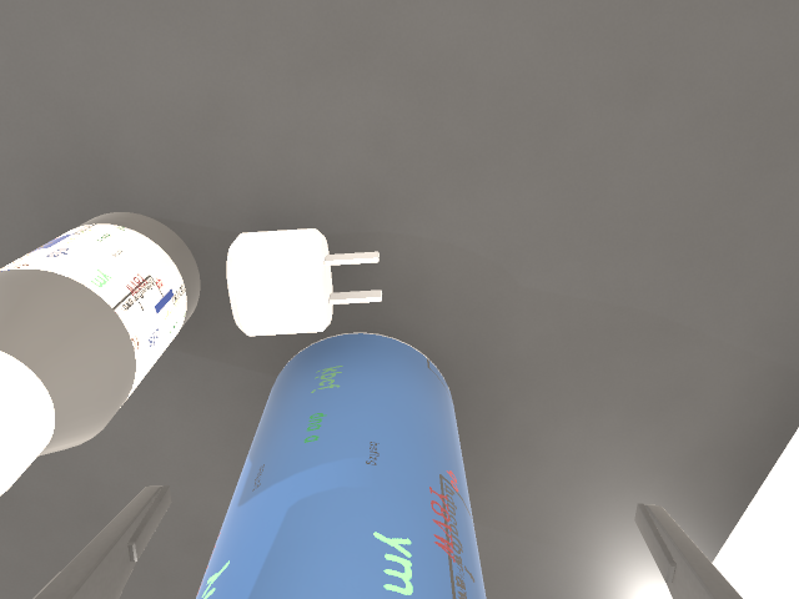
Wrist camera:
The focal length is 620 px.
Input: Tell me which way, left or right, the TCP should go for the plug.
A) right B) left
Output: B
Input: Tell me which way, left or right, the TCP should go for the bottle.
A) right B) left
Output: B
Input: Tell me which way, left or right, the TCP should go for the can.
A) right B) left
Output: B
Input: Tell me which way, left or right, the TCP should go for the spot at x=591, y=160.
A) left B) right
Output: B
